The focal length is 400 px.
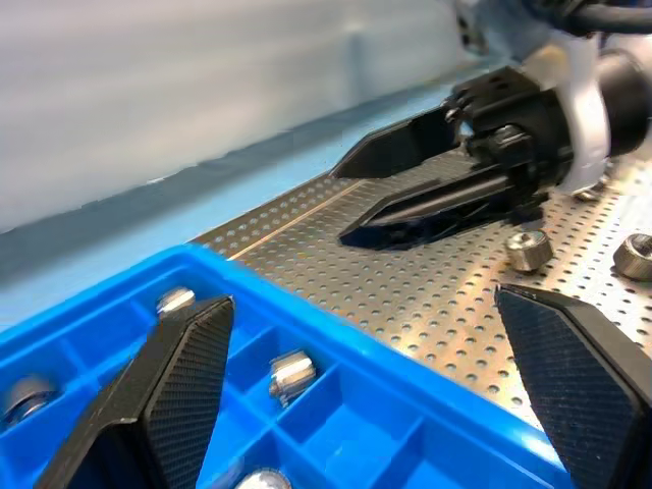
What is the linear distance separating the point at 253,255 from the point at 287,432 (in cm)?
23.6

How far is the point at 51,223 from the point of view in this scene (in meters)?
0.532

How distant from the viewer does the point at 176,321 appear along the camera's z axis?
0.272ft

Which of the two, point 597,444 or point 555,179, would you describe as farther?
point 555,179

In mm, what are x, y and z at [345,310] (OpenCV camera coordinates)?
(16, 51, 326)

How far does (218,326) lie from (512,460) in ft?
0.453

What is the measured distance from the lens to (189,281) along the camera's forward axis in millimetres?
323

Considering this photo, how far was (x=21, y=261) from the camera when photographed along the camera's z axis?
0.459 m

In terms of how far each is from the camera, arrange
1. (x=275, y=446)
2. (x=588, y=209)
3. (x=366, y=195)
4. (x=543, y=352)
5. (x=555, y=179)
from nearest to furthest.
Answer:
(x=543, y=352)
(x=555, y=179)
(x=275, y=446)
(x=588, y=209)
(x=366, y=195)

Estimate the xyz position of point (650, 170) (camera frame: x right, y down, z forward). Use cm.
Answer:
(35.6, -8.5, 43.5)

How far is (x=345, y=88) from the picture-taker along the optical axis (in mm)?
854

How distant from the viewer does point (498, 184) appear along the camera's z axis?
0.541 ft

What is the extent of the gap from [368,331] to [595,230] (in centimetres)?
26.1

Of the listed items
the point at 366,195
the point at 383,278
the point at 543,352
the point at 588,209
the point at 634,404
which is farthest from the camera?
the point at 366,195

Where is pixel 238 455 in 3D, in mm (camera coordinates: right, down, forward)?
(-42, 100, 191)

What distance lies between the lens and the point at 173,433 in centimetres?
6.8

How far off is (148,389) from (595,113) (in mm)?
182

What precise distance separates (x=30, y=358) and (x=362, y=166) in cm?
24.3

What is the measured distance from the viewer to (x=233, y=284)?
0.927 feet

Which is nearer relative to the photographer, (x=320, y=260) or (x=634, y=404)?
(x=634, y=404)

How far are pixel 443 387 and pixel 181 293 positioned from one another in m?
0.208

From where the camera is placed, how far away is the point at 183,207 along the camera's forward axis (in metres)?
0.541
